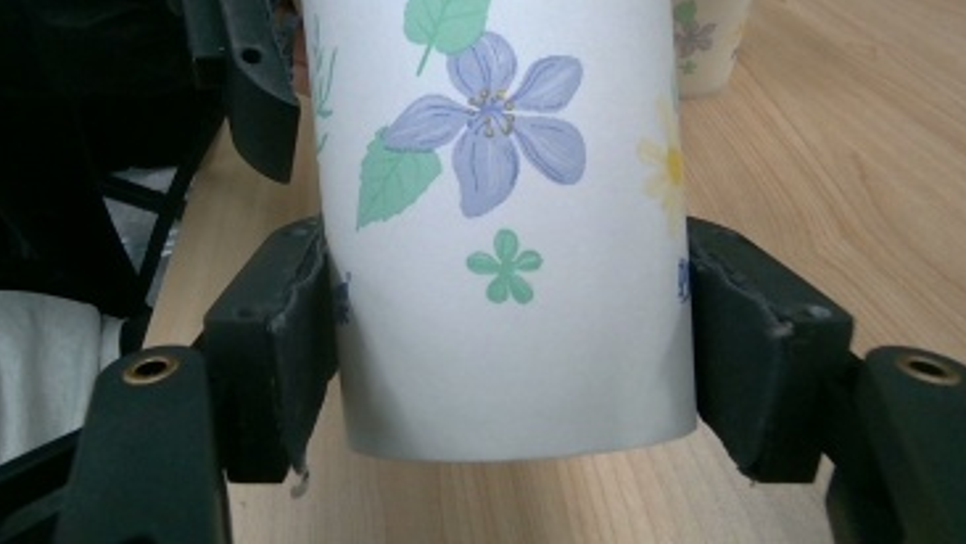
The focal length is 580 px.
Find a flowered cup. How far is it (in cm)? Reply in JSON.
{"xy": [486, 17], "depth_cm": 7.0}
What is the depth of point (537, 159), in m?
0.070
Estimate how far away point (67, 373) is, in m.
0.304
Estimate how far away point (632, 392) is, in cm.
7.1
